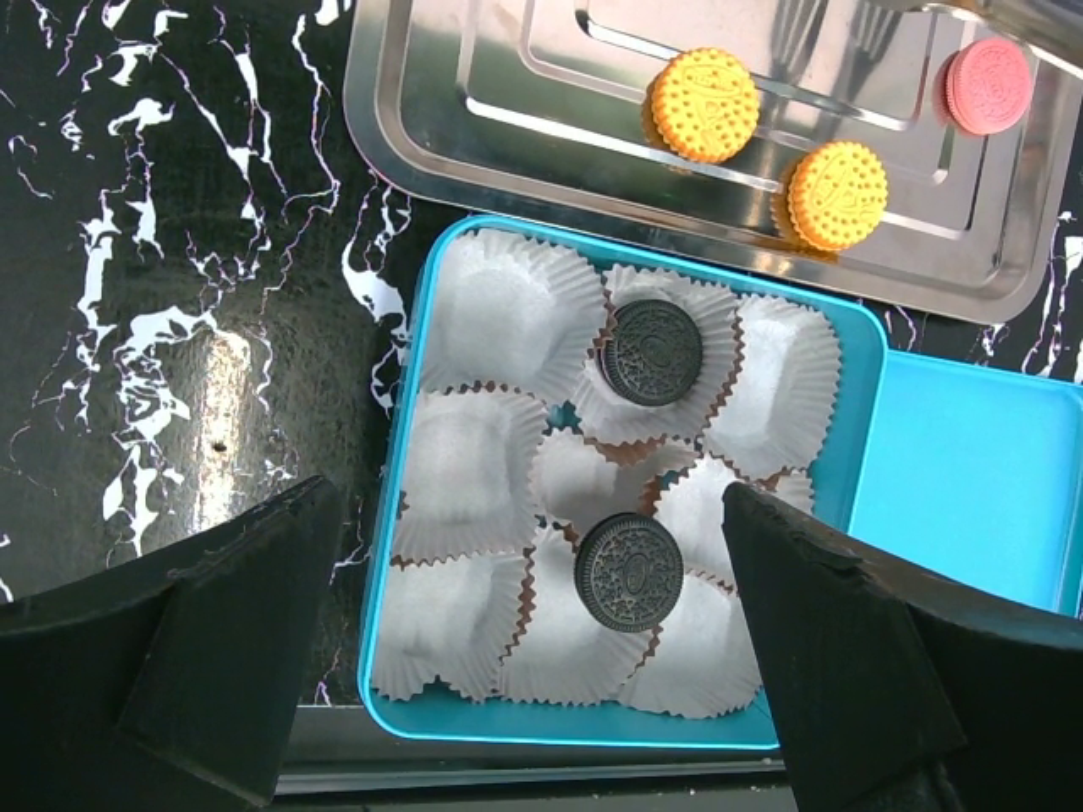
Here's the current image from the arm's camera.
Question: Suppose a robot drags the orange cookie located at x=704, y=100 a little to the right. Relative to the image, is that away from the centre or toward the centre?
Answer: away from the centre

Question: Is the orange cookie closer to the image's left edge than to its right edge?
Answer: no

